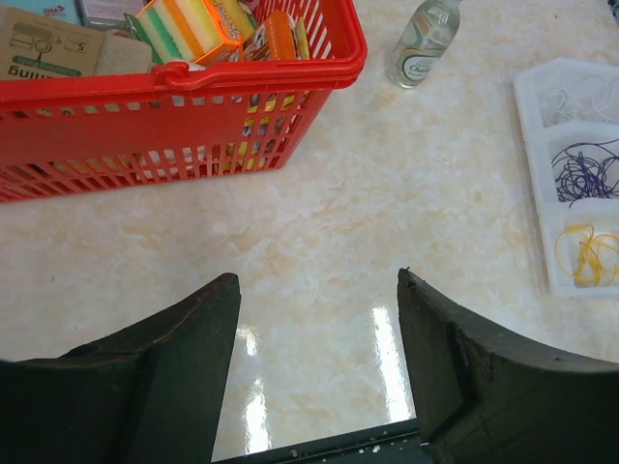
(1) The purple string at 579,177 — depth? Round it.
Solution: 0.57 meters
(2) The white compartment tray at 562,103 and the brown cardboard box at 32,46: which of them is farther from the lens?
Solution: The white compartment tray
